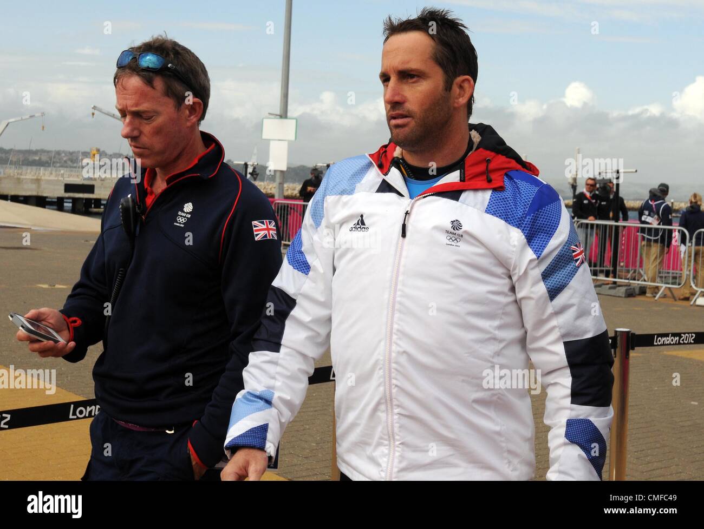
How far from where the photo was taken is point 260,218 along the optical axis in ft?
9.31

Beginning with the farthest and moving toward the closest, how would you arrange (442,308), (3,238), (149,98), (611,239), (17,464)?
(3,238), (611,239), (17,464), (149,98), (442,308)

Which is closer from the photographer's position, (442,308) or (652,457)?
(442,308)

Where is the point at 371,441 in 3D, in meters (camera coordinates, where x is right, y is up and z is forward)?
(0.05, -0.49, 2.38)

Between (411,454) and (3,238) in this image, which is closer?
(411,454)

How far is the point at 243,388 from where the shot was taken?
262 centimetres

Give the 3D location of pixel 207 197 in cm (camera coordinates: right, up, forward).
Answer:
(-48, 22, 288)

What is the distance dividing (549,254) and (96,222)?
102 feet

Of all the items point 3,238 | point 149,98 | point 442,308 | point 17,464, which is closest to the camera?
point 442,308

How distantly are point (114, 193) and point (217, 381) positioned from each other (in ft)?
2.73

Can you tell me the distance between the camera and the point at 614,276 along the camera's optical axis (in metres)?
16.8

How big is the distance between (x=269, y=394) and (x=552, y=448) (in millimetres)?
777

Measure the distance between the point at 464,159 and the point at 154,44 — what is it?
116 centimetres

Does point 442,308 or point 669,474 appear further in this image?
point 669,474

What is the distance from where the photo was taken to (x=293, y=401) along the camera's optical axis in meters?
2.46

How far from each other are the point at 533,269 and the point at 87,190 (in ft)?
228

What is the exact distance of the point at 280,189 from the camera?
887 inches

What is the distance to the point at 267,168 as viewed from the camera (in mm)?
21828

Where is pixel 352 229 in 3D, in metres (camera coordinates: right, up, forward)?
(0.00, 0.10, 2.45)

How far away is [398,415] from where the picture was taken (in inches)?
91.4

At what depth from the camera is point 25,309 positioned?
11.3 m

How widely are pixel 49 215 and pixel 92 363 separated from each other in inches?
962

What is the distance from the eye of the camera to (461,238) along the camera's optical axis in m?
2.31
